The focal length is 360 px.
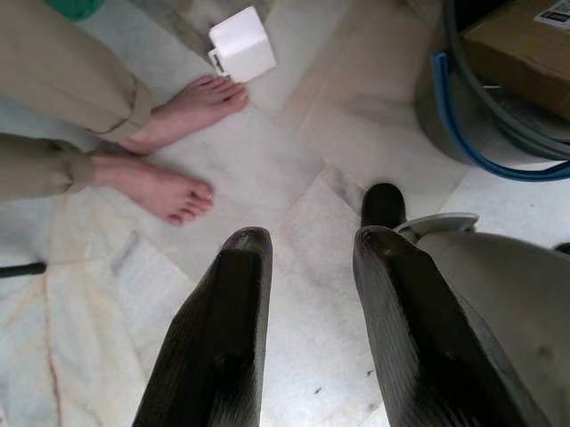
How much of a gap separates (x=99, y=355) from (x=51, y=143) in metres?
0.424

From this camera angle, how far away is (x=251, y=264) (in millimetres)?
73

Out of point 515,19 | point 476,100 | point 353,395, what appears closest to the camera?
point 476,100

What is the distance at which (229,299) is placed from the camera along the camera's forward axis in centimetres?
6.4

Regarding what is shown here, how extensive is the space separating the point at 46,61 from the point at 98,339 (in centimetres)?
55.3

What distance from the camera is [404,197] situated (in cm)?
61.9

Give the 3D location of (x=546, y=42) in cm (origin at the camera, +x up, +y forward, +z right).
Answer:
(19.0, 40.1, 29.3)

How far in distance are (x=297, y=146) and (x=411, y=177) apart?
0.206 meters

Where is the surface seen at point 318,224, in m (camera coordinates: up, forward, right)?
(-0.023, 0.638, 0.057)

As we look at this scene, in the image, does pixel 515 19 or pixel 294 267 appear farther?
pixel 294 267

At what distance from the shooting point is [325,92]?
63.9 centimetres

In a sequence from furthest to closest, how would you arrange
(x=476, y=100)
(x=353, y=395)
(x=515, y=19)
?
(x=353, y=395)
(x=515, y=19)
(x=476, y=100)

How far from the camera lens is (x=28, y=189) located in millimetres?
502

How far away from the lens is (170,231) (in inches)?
26.87

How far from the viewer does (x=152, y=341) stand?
69.1cm

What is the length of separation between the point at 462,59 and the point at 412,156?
12.07 inches

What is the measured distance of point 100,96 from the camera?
437 millimetres

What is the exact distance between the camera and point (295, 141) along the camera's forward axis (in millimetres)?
646

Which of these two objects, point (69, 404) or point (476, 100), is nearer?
point (476, 100)

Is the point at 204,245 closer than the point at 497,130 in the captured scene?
No

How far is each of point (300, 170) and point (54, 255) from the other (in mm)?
526

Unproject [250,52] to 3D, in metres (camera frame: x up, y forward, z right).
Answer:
(0.281, 0.635, -0.062)

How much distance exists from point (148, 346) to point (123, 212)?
0.868 ft
